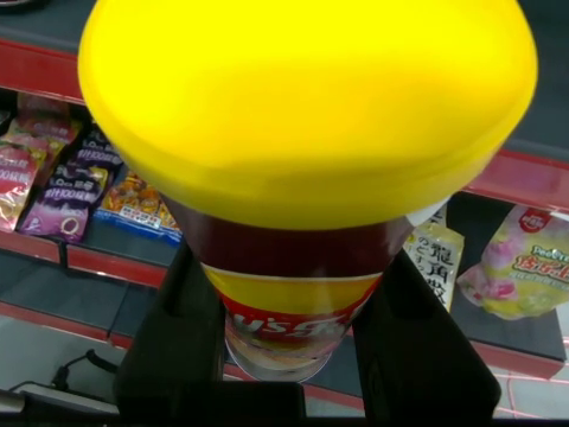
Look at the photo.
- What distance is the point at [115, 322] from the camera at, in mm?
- 961 millimetres
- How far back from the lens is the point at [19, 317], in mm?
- 967 millimetres
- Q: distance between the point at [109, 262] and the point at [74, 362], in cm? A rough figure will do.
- 52 centimetres
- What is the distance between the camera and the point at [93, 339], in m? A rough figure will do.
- 1.01 metres
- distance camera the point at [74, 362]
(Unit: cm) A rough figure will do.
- 98 centimetres
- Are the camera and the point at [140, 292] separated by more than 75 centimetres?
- Yes
